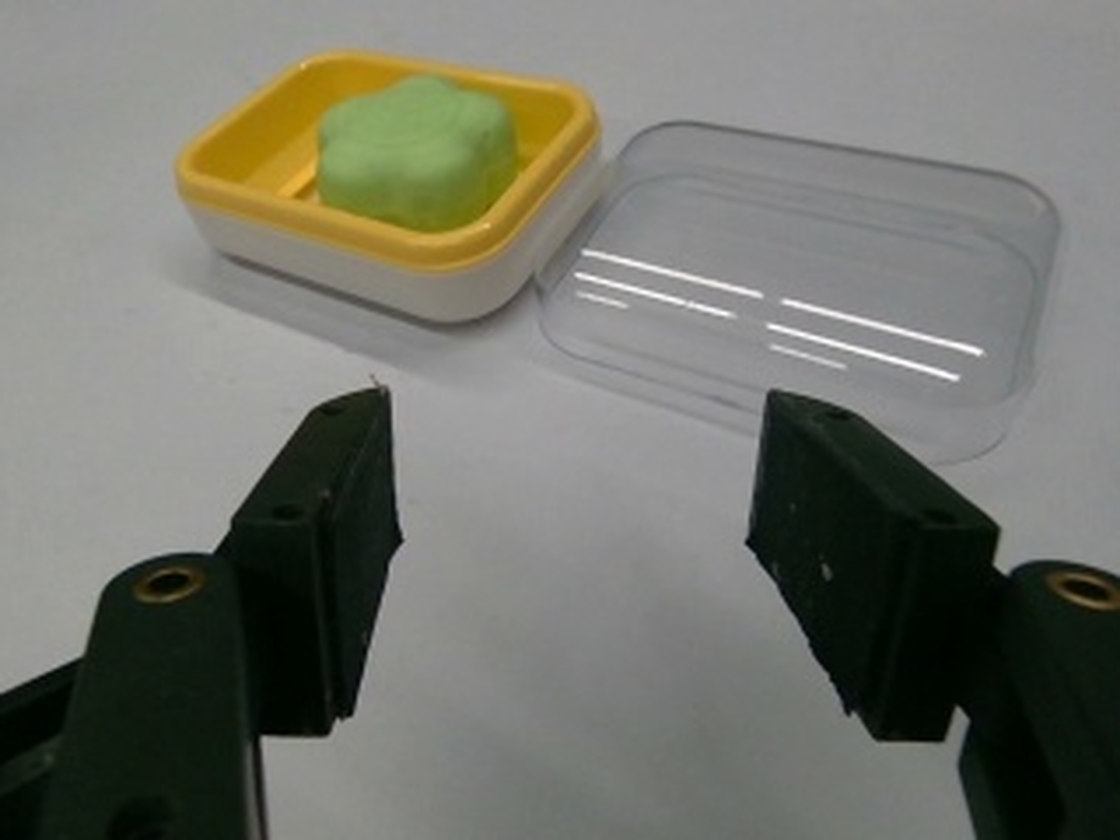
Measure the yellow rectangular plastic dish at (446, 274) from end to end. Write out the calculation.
True size ~ 13.8 cm
Edge pixels: (182, 150), (583, 215)
Size in the image = sqrt((583 - 182)**2 + (215 - 150)**2) = 406 px
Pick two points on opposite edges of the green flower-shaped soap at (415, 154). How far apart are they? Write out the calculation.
True size ~ 5.8 cm
Edge pixels: (320, 154), (512, 154)
Size in the image = 512 - 320 = 192 px
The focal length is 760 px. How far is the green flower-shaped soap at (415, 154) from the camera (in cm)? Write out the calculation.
Distance from the camera = focal length * true size / size in the image = 760 * 5.8 / 192 = 23.0 cm
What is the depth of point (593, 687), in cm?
16.3
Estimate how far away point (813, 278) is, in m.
0.230
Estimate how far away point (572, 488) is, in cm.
19.5
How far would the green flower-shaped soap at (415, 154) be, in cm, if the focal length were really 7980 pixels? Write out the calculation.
Distance from the camera = focal length * true size / size in the image = 7980 * 5.8 / 192 = 241.1 cm
